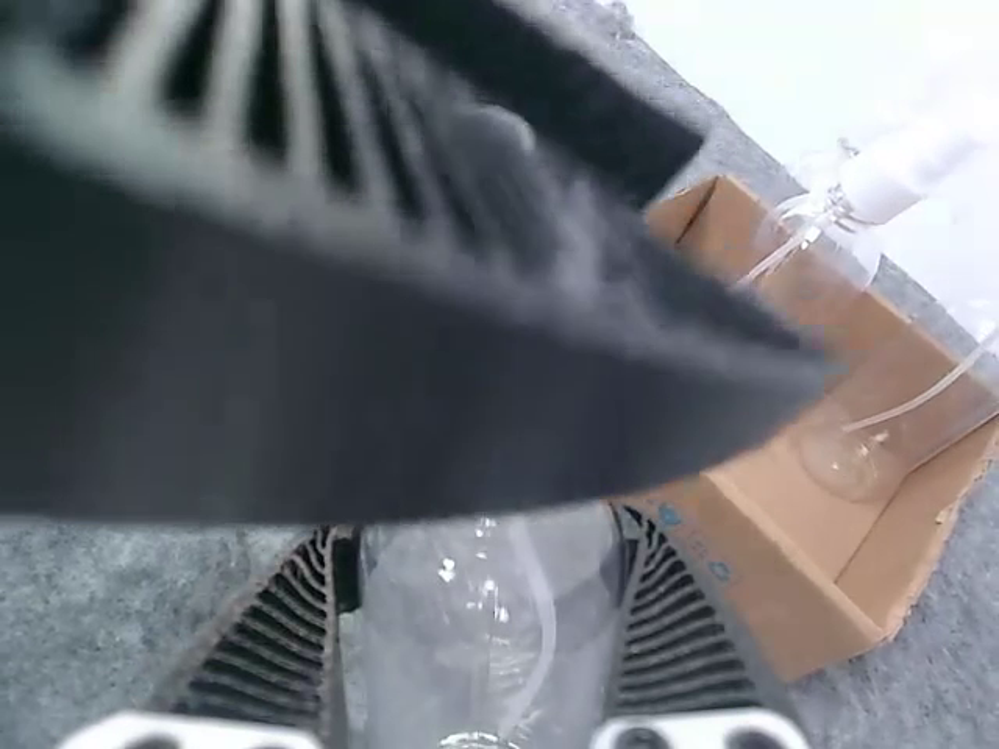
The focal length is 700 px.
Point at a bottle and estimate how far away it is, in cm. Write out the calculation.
Pixel: (871, 443)
Opposite edges: (874, 352), (947, 446)
Span in pixels = √((947 − 874)² + (446 − 352)²) = 119 px
True span ≈ 5.4 cm
Depth = focal length × true span ÷ span in pixels = 700 × 5.4 ÷ 119 = 31.8 cm
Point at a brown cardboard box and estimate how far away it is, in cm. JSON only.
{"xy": [806, 615], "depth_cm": 22.6}
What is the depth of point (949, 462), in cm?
31.3
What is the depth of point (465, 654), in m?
0.100
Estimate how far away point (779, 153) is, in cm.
55.9
